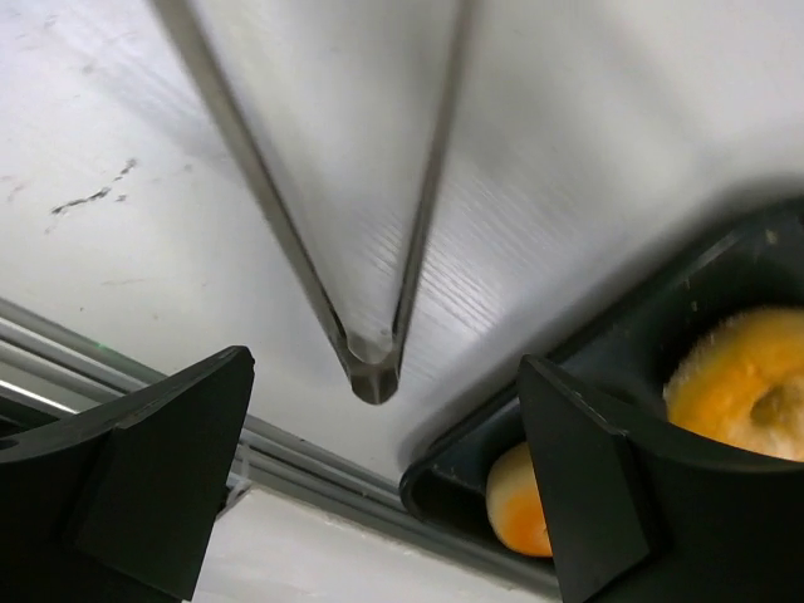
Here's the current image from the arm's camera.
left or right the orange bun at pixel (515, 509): Right.
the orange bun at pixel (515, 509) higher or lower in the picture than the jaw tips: Lower.
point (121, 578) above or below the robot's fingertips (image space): Below.
